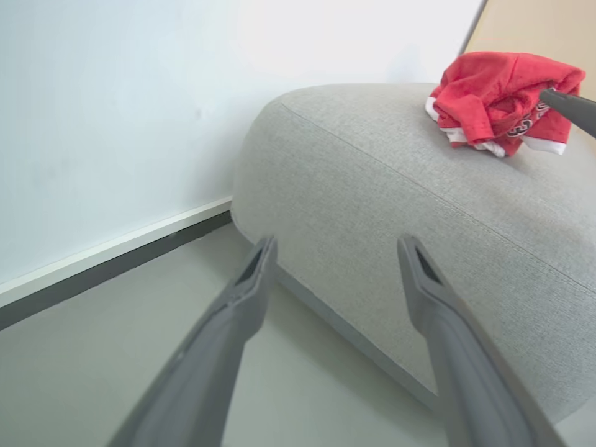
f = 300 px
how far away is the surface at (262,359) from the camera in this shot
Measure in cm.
44.8 cm
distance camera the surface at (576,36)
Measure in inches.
35.3 in
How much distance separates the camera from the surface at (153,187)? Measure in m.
0.482 m
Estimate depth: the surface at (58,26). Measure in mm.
302 mm
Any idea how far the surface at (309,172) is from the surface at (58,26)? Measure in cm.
27.8 cm
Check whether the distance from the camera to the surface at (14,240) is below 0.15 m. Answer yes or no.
no
